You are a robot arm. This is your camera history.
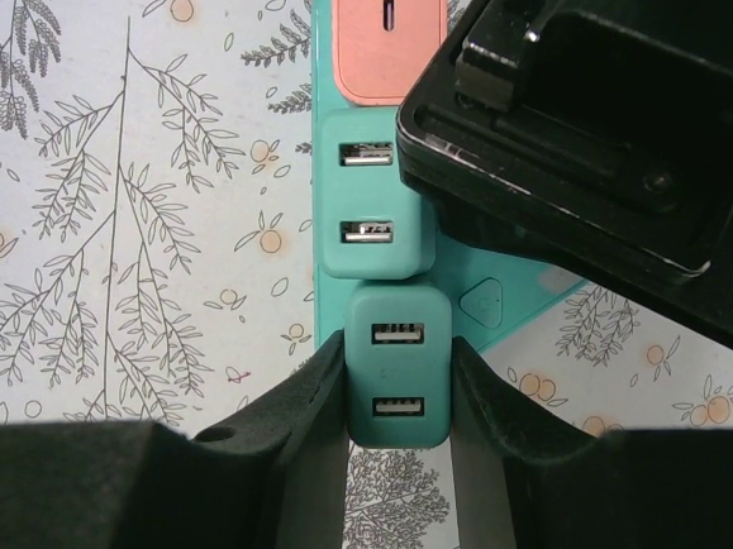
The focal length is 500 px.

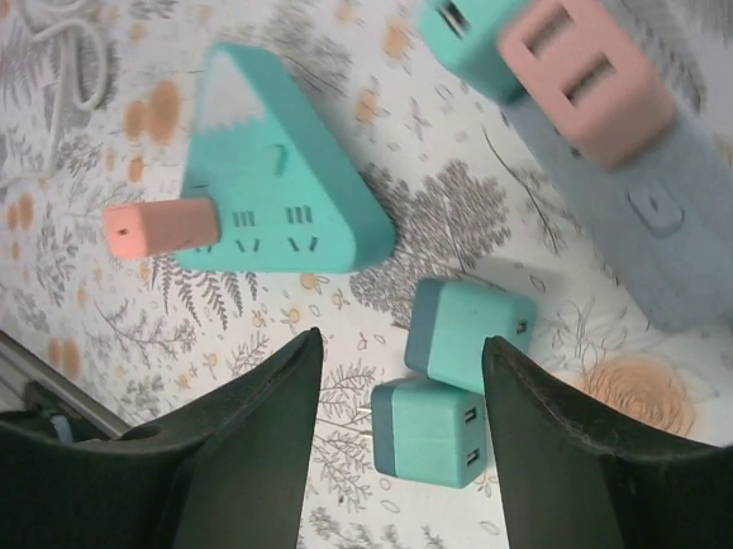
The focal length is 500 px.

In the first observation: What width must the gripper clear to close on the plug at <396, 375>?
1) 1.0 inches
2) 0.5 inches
1
